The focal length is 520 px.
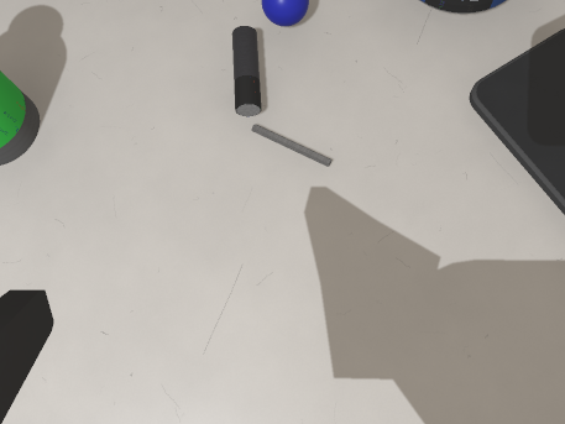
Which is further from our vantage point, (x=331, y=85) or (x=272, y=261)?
(x=331, y=85)

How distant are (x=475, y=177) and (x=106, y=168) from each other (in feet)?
0.647

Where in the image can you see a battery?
(246, 71)

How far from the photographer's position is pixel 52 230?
0.279 m

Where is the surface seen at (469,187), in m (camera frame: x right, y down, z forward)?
(0.096, -0.013, 0.267)

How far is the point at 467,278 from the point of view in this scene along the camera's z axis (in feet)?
0.829

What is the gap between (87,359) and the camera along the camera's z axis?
25.6 centimetres

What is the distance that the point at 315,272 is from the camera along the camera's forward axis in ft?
0.853

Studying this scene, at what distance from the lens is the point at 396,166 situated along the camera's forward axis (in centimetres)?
27.4

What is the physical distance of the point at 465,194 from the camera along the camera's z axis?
0.266 meters

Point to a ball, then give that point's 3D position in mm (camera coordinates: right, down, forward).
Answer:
[284, 6], at (1, -112, 285)

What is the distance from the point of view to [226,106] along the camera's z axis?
0.293 meters

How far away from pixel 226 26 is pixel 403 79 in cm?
10.9

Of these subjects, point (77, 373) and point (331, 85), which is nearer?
point (77, 373)

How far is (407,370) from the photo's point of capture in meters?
0.242

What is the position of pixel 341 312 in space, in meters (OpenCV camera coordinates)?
(0.029, 0.049, 0.253)

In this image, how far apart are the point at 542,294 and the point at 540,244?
0.025 metres

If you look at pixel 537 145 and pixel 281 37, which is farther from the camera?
pixel 281 37

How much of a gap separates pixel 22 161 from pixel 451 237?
23.6 centimetres
